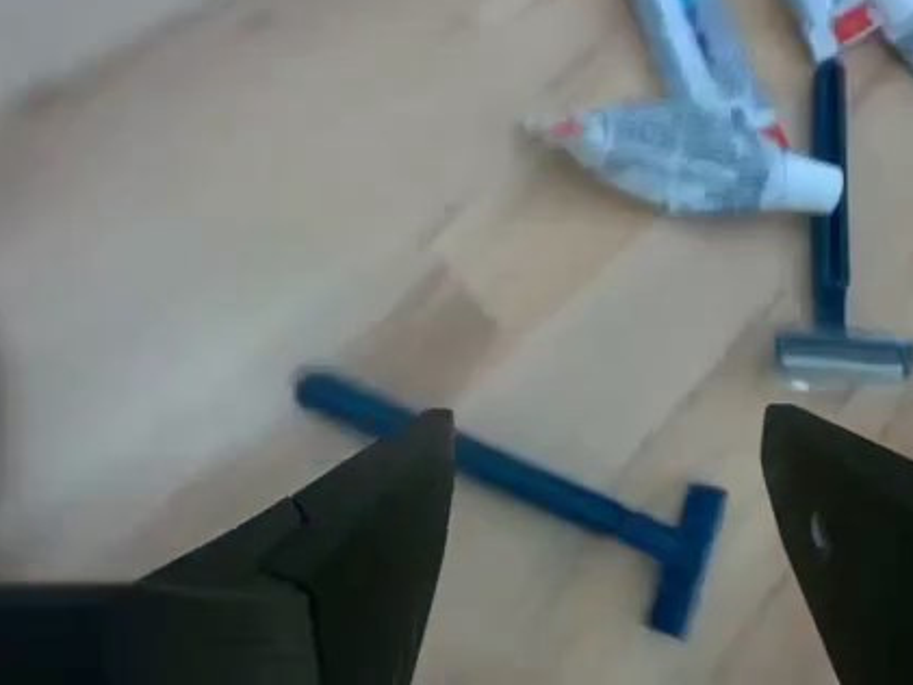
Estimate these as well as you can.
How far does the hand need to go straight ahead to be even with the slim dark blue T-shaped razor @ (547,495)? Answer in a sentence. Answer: The forward offset of the slim dark blue T-shaped razor @ (547,495) from the gripper's fingertips along the gripper's pointing direction is 5.6 centimetres.
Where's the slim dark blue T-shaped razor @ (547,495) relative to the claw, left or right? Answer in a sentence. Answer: Measured against the claw, the slim dark blue T-shaped razor @ (547,495) lies left.
